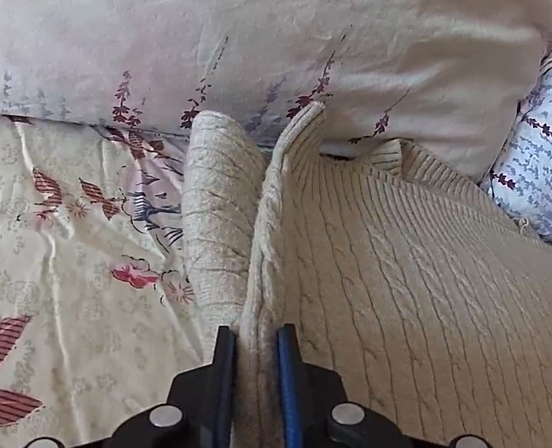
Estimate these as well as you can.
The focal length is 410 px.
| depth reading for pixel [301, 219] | 21.5 centimetres |
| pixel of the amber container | not in frame |
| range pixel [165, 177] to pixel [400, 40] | 15.2 centimetres |
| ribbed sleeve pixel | [219, 204] |
